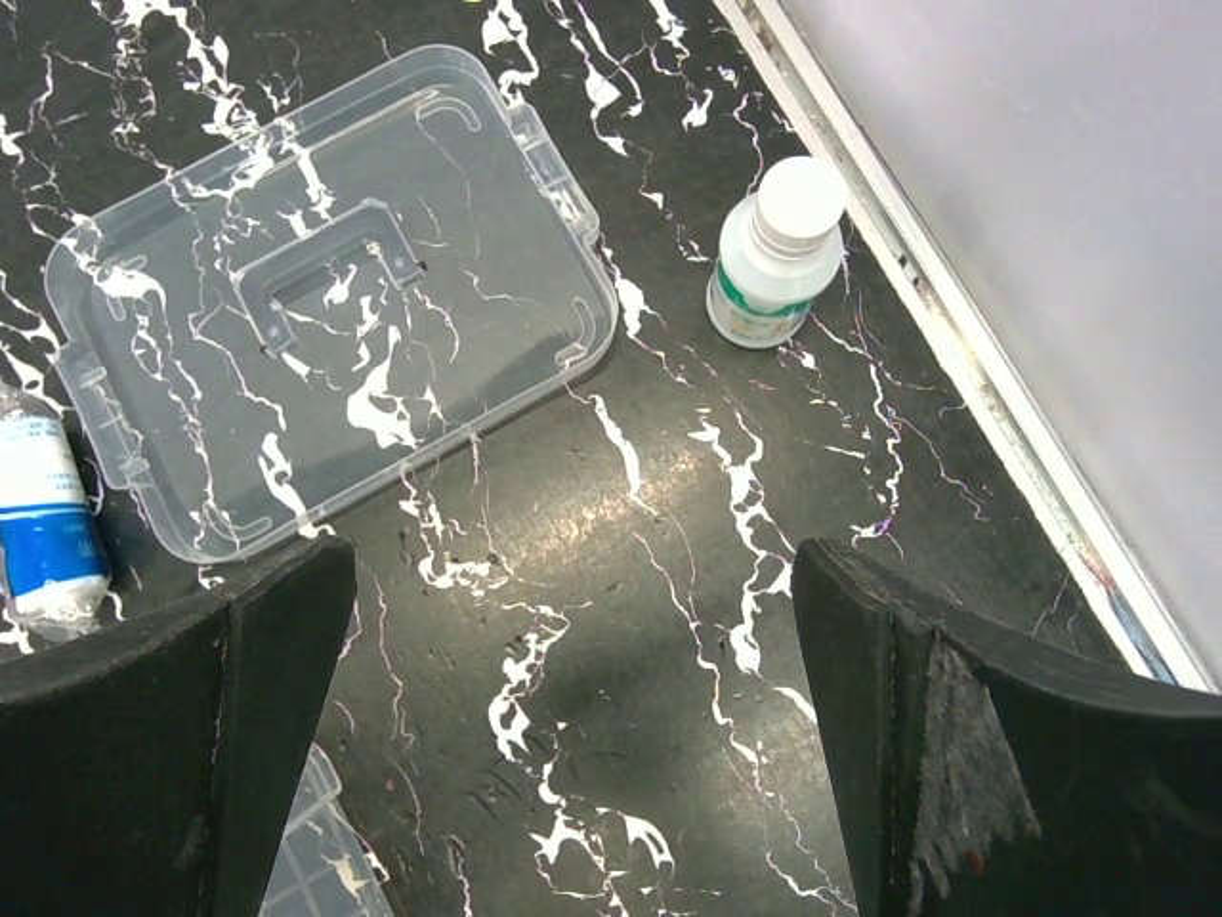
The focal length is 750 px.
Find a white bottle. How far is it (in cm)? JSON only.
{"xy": [783, 247], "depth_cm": 25.6}
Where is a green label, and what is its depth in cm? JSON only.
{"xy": [732, 291], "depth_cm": 29.3}
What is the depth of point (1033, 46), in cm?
27.1
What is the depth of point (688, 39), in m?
0.37
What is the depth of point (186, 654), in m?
0.09
